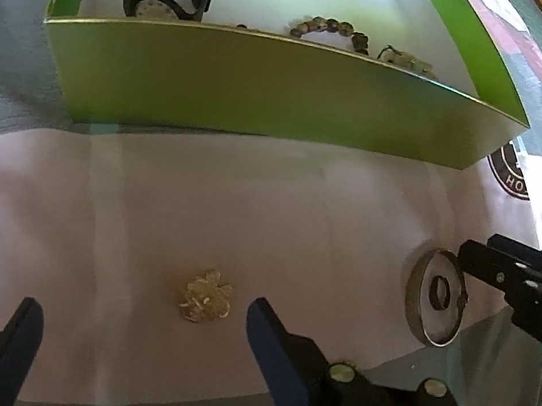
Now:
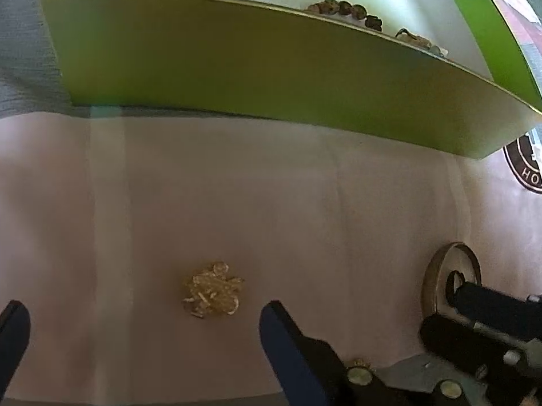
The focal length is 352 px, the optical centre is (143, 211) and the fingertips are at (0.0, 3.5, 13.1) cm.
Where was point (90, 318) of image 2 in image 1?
[90, 322]
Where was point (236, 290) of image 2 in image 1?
[227, 296]
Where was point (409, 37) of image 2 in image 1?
[394, 54]
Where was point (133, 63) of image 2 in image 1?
[131, 84]
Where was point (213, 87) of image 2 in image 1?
[206, 107]
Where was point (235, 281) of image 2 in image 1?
[226, 288]
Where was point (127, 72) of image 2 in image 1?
[125, 93]
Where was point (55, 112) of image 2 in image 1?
[57, 129]
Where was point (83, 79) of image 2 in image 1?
[84, 98]
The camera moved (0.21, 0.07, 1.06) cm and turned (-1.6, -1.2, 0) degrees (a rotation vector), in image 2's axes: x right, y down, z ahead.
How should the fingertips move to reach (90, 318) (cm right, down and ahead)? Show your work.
Match in image 1: (90, 322)
Lens distortion: small
Corrected for the turn = (90, 322) rotated by (1.6, 1.2, 0) degrees = (98, 311)
Shift in x = 98 − 90 = 8 px, too small to triangulate
Estimated depth ≈ 13.6 cm
Right of the camera ≈ -2.2 cm
Down from the camera ≈ 4.3 cm
From the fingertips = (right, down, depth) − fingertips = (-2.2, 4.3, 13.6) − (0.0, 3.5, 13.1) = (-2.2, 0.8, 0.5) cm
If I closed now, would that point be between the fingertips? maybe
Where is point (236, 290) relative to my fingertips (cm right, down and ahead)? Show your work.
Match in image 1: (227, 296)
Lens distortion: small
Corrected for the turn = (227, 296) rotated by (1.6, 1.2, 0) degrees = (234, 286)
Shift in y = 286 − 290 = -4 px, too small to triangulate
Estimated depth ≈ 13.1 cm
Right of the camera ≈ 3.6 cm
Down from the camera ≈ 3.1 cm
From the fingertips = (right, down, depth) − fingertips = (3.6, 3.1, 13.1) − (0.0, 3.5, 13.1) = (3.6, -0.4, 0.0) cm
If I closed now, would that point be between the fingertips? maybe
